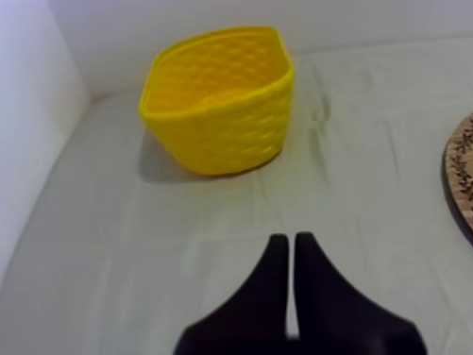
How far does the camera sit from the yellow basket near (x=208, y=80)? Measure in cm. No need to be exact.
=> Looks like 57 cm.
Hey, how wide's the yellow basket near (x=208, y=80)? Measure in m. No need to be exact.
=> Approximately 0.17 m.
